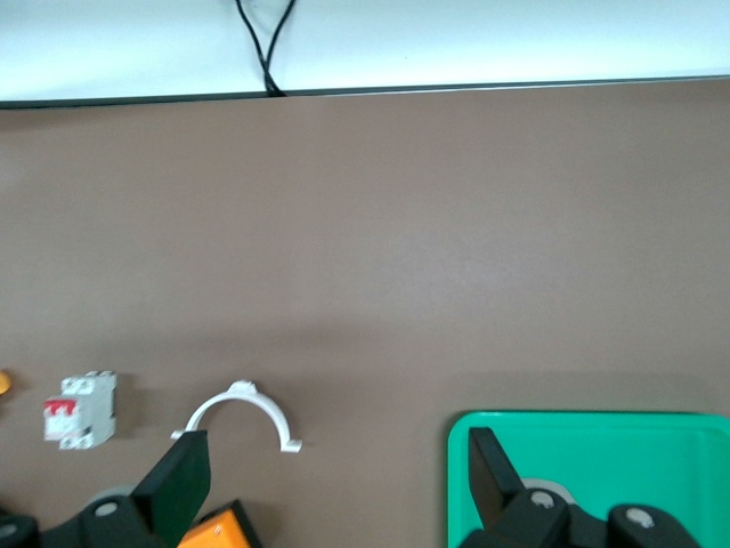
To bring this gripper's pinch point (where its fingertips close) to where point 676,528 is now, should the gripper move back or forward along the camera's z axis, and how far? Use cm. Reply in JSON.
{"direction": "back", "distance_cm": 7.1}

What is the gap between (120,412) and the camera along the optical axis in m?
0.541

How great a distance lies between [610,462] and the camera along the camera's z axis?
52.1 centimetres

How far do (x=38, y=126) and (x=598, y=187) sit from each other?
71.2 cm

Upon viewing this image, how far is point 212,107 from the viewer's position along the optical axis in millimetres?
557

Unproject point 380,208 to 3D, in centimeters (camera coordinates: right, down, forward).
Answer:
(1.6, -8.3, 54.4)

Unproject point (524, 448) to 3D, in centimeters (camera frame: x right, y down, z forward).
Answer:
(18.7, 20.6, 52.5)

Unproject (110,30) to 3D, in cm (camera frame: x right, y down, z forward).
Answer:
(-33.4, -31.8, 56.6)

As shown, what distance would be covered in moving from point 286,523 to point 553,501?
51.2cm

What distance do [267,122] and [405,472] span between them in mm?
462

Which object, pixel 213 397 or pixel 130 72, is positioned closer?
pixel 213 397

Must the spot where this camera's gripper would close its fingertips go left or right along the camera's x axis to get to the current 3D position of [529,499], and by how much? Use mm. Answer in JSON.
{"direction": "right", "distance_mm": 49}

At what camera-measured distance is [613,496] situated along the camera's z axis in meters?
0.519

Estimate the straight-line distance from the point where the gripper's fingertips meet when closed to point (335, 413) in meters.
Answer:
0.386

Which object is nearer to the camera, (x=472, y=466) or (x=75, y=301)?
(x=472, y=466)

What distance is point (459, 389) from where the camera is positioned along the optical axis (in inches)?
20.90

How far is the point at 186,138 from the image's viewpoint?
556mm

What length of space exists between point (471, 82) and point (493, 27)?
7.7 centimetres

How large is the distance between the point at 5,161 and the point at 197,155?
0.251 metres

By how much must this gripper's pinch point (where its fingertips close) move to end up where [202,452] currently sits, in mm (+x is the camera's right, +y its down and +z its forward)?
(-44, -1, -19)

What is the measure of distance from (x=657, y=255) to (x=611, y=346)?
0.410ft

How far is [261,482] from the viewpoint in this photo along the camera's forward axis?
1.742 feet

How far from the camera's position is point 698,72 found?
0.543m

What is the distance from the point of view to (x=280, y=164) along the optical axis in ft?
1.806

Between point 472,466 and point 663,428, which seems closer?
point 472,466
